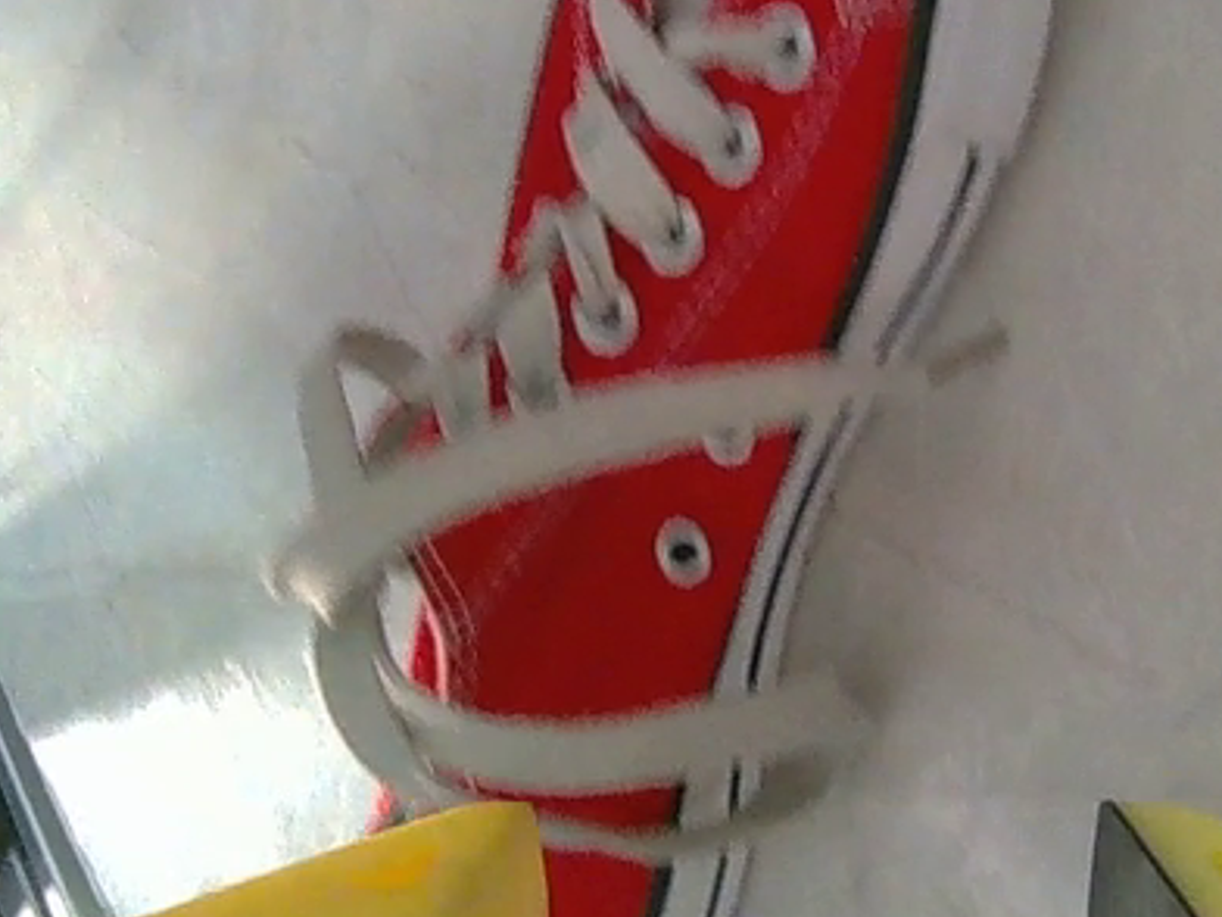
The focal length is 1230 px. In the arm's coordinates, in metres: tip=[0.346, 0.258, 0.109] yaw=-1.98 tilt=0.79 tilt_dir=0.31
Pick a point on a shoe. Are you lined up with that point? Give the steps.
Shoe: pixel (796, 35)
Spot straight below the gripper: (1200, 712)
Gap right in the image ≈ -0.038 m
Gap up in the image ≈ 0.093 m
Image right, in the arm's axes = (cos(yaw), sin(yaw)) = (cos(-1.98), sin(-1.98)) = (-0.398, -0.917)
Image up, in the arm's axes = (-sin(yaw), cos(yaw)) = (0.917, -0.398)
Move = gap right · image right + gap up · image up = -0.038 · (-0.398, -0.917) + 0.093 · (0.917, -0.398) = (0.100, -0.002) m
New position = tip + move = (0.346, 0.258) + (0.100, -0.002) = (0.446, 0.256) m
Distance to move = √(0.100² + (-0.002)²) = 0.100 m
Lined up (within 0.02 m)? 0.100 ≥ 0.02, so no
